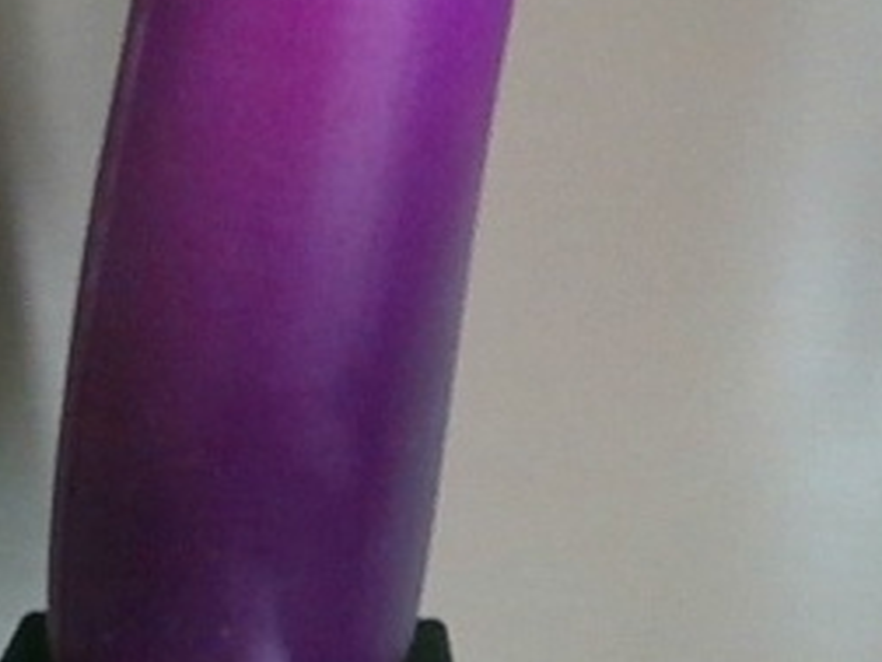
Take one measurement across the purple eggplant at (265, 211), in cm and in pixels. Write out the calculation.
Real span: about 3.4 cm
Endpoints: (100, 185), (466, 244)
Apparent span = sqrt((466 - 100)^2 + (244 - 185)^2) = 371 px
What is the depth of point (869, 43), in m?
0.310
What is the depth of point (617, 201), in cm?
28.9
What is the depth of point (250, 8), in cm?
11.3
